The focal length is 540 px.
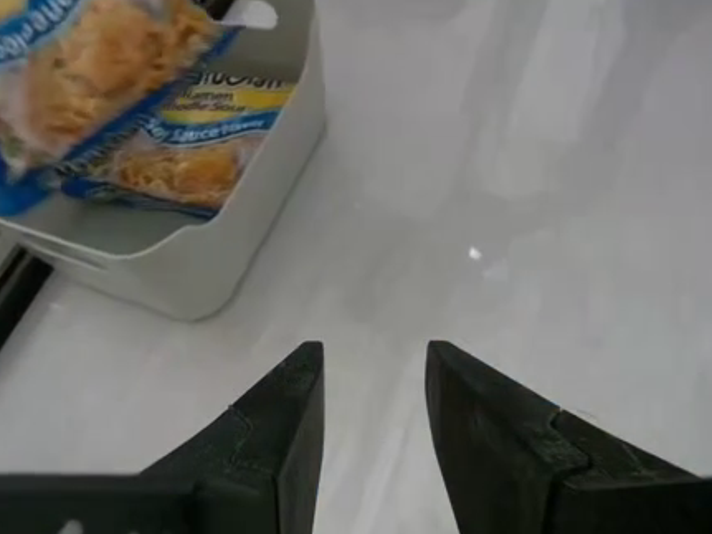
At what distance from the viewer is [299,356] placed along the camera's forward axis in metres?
0.096

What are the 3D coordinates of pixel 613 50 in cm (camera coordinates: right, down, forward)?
(16.7, -14.1, 35.9)

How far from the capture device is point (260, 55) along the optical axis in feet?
1.146

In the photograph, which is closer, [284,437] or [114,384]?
[284,437]

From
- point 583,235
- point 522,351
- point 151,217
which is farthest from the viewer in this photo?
point 151,217

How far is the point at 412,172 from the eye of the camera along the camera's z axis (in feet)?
1.081

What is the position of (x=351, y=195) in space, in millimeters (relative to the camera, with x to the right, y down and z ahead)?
(-4, -43, 326)

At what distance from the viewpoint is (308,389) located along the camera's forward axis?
0.268 feet

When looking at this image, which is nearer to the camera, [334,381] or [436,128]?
[334,381]

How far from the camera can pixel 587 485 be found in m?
0.055

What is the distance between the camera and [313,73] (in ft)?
1.017

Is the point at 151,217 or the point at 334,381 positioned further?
the point at 151,217

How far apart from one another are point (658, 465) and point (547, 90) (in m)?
0.328

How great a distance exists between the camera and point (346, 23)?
0.410 metres

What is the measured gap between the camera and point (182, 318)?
0.289 metres

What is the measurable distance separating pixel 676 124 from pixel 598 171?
0.186 ft

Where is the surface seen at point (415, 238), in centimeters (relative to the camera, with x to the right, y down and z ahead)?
(3.3, -1.6, 30.4)

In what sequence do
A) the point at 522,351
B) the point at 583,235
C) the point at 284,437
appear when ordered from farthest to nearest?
the point at 583,235 > the point at 522,351 > the point at 284,437

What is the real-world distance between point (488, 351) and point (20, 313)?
10.65 inches

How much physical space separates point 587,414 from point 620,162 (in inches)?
5.91

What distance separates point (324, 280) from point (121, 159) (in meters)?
0.143

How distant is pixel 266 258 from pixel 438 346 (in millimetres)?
219

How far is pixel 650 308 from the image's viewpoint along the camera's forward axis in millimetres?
266
